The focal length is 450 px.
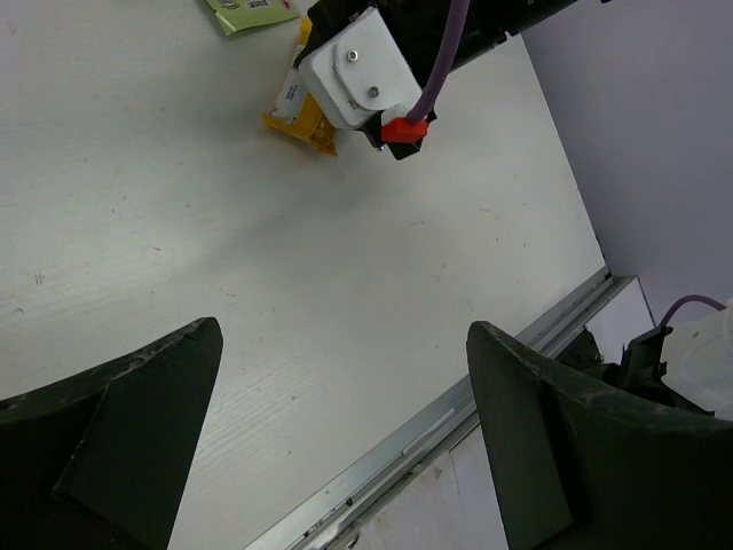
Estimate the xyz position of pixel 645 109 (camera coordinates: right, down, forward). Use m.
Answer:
(0.389, -0.230, 0.601)

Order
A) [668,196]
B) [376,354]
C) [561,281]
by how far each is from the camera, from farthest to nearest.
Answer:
[668,196]
[561,281]
[376,354]

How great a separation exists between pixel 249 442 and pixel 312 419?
5.0 centimetres

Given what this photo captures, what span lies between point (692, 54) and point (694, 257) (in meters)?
0.27

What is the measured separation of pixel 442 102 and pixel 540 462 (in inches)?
18.46

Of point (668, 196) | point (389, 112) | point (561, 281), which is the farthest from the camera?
point (668, 196)

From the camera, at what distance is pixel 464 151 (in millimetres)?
501

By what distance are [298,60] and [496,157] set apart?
282 mm

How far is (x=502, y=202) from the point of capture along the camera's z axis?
526 millimetres

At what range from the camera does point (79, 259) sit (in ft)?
0.86

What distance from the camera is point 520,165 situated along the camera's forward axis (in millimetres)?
565

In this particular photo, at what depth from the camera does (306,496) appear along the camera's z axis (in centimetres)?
31.8

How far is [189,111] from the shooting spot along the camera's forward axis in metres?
0.32

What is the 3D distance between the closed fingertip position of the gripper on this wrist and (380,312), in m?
0.24

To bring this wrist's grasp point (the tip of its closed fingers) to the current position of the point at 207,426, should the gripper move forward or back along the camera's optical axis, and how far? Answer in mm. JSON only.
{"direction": "forward", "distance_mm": 139}

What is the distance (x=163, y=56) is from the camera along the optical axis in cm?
31.6

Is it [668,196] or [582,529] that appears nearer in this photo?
[582,529]

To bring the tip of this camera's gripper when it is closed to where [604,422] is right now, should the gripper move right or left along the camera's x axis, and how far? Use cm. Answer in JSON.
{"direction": "right", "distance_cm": 4.2}

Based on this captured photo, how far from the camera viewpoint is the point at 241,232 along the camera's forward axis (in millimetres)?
327

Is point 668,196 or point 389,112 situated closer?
point 389,112

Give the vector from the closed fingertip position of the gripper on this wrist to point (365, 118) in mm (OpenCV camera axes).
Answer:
(10, -99, 82)

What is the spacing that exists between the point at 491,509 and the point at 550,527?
15.16 inches

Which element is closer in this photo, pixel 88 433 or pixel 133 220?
pixel 88 433

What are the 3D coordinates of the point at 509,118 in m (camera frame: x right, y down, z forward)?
(0.193, -0.205, 0.570)

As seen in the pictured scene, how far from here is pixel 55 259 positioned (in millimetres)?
256

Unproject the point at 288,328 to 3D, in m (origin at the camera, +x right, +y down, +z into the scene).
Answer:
(-0.052, 0.036, 0.335)

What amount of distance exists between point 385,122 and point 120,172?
0.573ft
